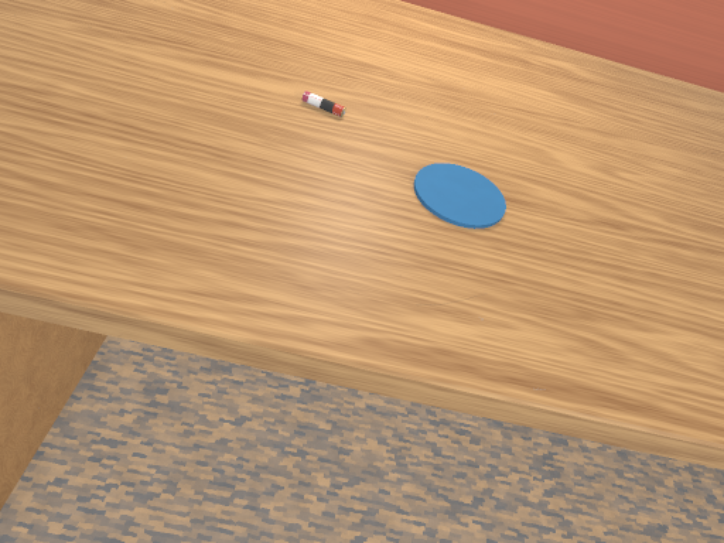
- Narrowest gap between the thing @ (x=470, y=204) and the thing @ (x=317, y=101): 10 cm
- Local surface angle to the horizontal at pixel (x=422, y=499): 0°
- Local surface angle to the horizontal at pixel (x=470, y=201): 0°
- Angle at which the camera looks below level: 47°
